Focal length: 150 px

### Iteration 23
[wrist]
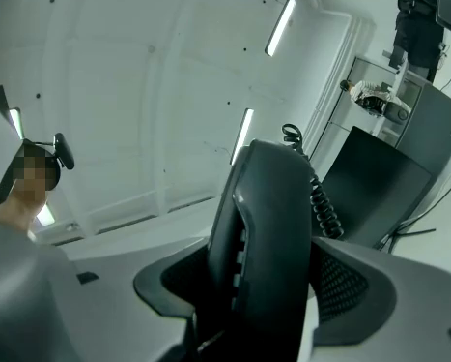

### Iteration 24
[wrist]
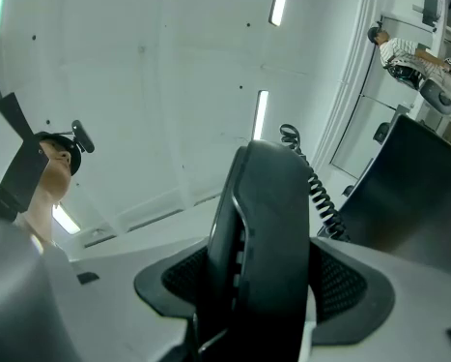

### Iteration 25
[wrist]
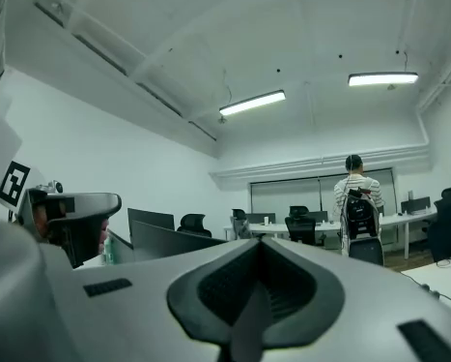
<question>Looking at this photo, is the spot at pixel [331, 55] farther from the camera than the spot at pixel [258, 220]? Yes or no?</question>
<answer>no</answer>
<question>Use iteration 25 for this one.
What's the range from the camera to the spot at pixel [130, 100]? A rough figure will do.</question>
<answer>about 2.3 metres</answer>
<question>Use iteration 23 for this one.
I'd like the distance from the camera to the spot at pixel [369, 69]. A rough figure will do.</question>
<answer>about 1.6 metres</answer>
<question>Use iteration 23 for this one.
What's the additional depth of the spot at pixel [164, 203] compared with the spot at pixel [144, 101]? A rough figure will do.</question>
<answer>about 1.2 metres</answer>
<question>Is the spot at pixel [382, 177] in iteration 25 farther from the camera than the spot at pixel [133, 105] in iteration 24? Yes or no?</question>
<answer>yes</answer>
